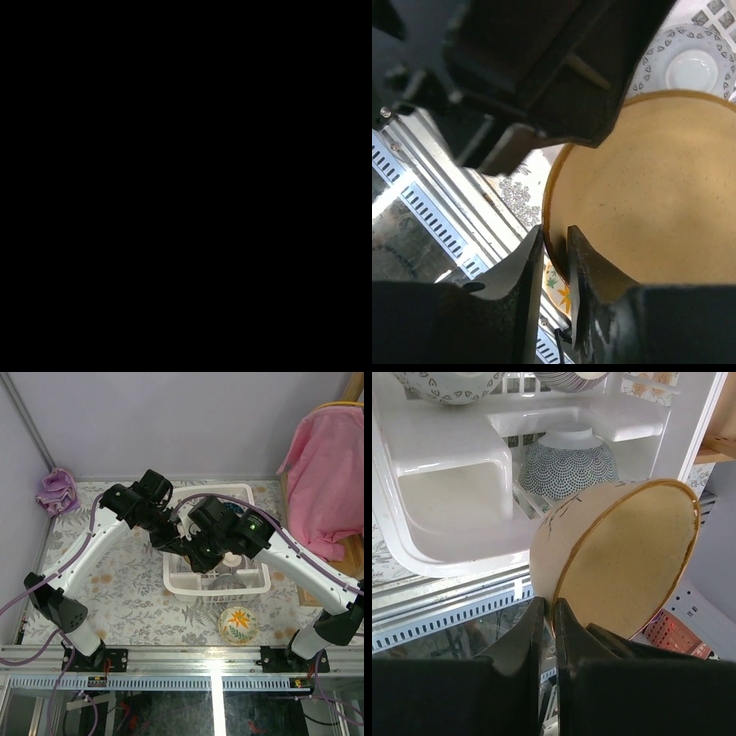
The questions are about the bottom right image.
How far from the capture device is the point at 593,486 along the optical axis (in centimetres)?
16.1

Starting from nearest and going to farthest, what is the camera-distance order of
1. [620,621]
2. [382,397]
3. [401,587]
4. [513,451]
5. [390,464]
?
1. [390,464]
2. [620,621]
3. [382,397]
4. [513,451]
5. [401,587]

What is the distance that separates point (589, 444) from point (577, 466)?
0.100 feet

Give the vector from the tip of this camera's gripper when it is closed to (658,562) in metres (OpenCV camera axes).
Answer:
(0.076, -0.015, 0.055)

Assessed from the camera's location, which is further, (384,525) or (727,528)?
(727,528)

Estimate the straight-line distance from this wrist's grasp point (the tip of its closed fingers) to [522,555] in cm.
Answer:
13.0

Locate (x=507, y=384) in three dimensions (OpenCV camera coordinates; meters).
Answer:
(-0.049, -0.179, 0.311)

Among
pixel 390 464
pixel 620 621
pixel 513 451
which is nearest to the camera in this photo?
pixel 390 464

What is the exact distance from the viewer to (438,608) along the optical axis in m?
0.464

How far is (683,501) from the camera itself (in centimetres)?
16.7

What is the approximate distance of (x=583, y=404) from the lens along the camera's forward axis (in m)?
0.339

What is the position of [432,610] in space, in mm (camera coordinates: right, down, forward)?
(-191, 89, 461)

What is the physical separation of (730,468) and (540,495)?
592 mm

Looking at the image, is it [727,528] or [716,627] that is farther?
[727,528]

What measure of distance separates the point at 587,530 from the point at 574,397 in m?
0.288

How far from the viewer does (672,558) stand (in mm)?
198

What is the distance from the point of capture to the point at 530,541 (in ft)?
0.917

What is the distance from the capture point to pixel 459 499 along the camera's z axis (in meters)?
0.273

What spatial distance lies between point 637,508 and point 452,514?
16.8 centimetres

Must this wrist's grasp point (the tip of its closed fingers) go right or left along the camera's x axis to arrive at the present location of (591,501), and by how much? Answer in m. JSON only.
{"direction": "right", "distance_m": 0.020}

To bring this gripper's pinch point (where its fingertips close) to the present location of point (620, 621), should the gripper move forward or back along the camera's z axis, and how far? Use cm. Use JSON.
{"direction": "forward", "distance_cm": 5.4}

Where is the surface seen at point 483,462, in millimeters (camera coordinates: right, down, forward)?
(-60, -79, 255)

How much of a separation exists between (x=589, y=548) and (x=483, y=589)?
1.064ft

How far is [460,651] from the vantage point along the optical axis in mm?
558

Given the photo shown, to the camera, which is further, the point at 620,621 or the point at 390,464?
the point at 620,621

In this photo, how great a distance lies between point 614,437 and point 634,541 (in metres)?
0.148

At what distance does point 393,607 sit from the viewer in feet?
1.380
